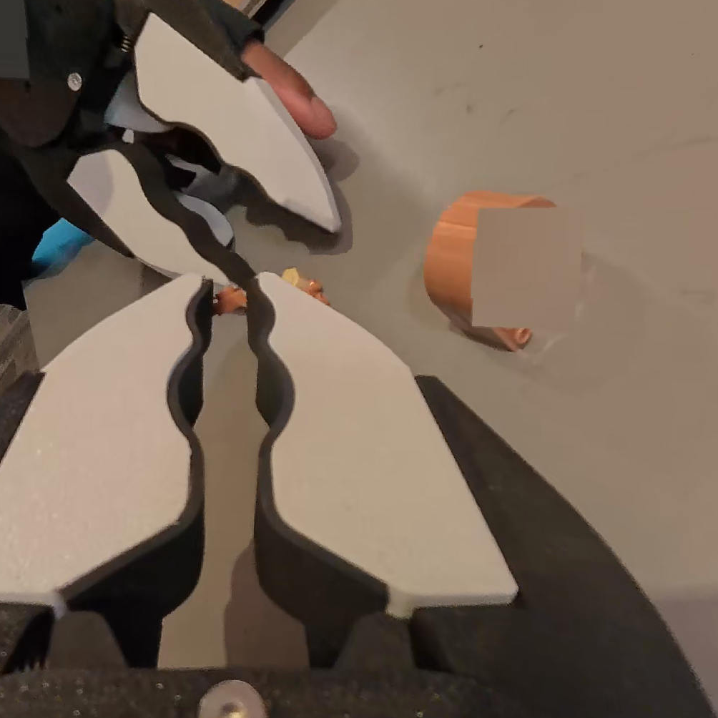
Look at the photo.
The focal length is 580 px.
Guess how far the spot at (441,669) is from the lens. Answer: 2.5 in.
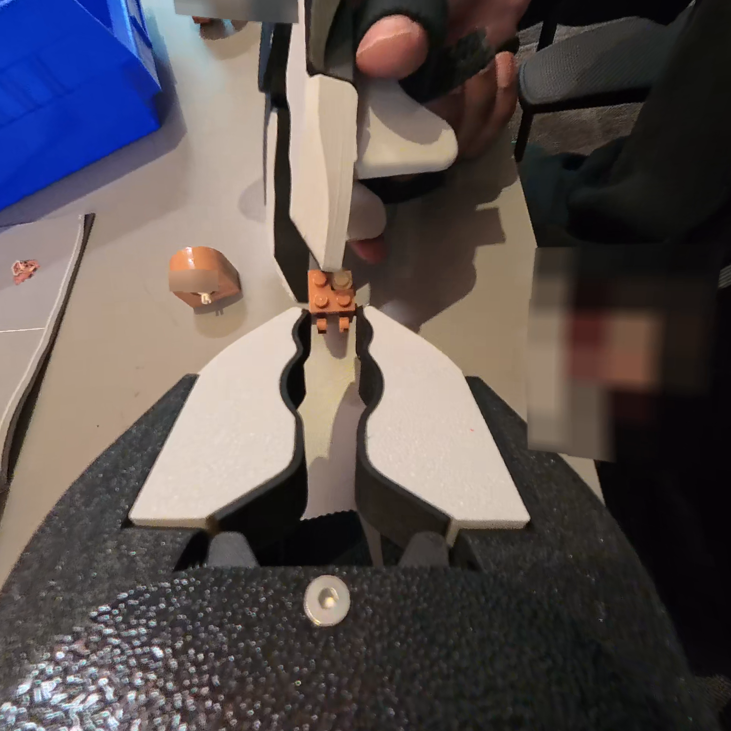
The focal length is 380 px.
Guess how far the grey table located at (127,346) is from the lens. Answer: 8.6 in.
